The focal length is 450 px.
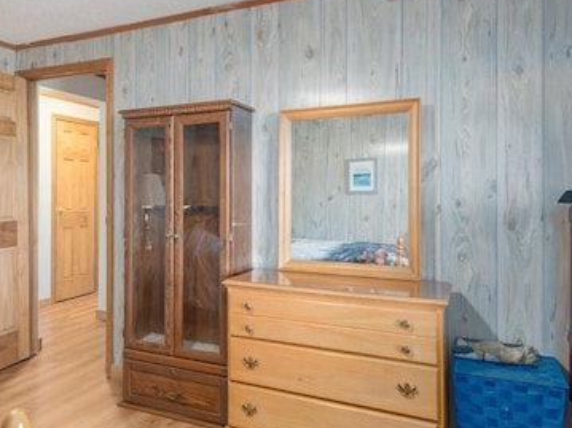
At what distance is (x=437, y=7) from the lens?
2.30 m

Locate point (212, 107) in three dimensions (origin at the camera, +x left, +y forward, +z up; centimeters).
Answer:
(40, 237, 58)

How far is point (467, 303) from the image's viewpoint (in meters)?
2.31

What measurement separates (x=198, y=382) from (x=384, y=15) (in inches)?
87.7

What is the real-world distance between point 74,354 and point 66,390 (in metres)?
0.71

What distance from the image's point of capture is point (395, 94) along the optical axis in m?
2.39

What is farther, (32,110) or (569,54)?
(32,110)

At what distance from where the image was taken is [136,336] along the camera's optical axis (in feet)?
8.65

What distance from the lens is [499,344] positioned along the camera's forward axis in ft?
7.22

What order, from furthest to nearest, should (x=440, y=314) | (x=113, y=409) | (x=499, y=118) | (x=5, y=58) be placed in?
(x=5, y=58) > (x=113, y=409) > (x=499, y=118) > (x=440, y=314)

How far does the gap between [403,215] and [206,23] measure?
5.54 feet

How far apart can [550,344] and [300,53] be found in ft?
6.29

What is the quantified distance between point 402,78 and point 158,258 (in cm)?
169

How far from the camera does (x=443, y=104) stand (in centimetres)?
231

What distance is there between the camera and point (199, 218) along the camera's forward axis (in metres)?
2.52

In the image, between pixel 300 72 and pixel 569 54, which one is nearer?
pixel 569 54

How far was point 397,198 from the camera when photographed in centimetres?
236

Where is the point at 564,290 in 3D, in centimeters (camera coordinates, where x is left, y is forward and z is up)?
(-124, 218, -33)

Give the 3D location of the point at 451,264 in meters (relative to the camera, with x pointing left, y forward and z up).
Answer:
(-0.80, 2.33, -0.24)

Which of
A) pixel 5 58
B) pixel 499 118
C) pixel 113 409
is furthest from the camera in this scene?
pixel 5 58

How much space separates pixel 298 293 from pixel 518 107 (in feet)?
4.44

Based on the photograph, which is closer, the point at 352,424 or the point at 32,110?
the point at 352,424

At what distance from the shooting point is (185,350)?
2.51 meters
